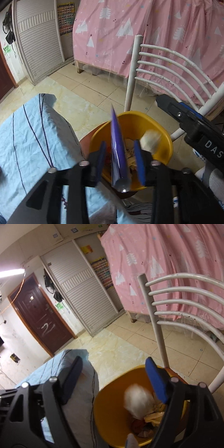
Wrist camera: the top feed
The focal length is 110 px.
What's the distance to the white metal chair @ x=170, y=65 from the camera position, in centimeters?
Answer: 83.2 centimeters.
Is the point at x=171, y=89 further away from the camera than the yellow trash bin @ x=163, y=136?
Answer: Yep.
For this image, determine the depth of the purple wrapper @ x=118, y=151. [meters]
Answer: 0.093 meters.
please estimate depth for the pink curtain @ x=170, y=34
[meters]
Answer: 0.681 meters.
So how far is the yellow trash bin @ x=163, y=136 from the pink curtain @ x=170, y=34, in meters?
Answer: 0.979 meters.
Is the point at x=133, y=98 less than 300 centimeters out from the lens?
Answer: Yep.
